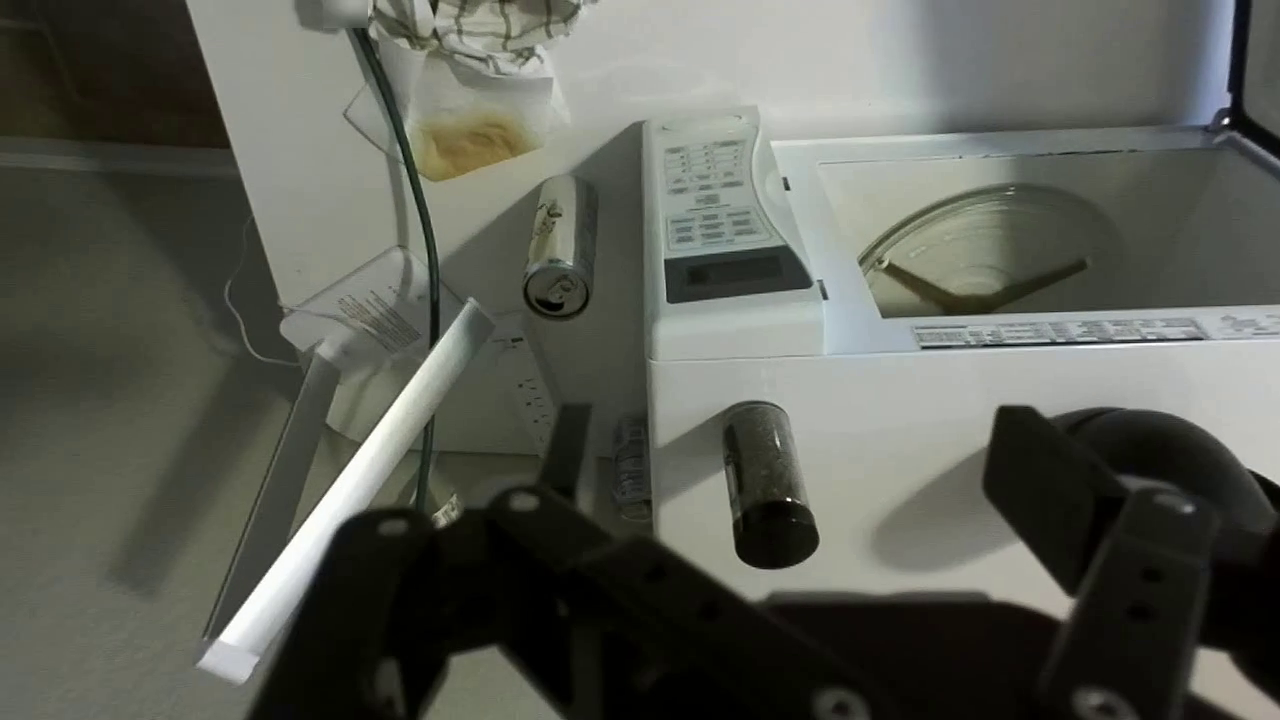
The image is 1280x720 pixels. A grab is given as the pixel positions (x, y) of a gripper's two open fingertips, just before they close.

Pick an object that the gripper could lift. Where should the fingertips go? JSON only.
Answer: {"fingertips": [[710, 510], [827, 490]]}

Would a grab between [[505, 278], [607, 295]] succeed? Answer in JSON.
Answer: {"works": true}

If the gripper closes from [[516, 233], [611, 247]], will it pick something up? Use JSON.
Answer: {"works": false, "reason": "slips"}

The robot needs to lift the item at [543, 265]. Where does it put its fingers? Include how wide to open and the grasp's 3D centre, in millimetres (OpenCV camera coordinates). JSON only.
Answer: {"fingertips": [[513, 264], [605, 279]], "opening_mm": 76, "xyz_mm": [-70, -75, 602]}

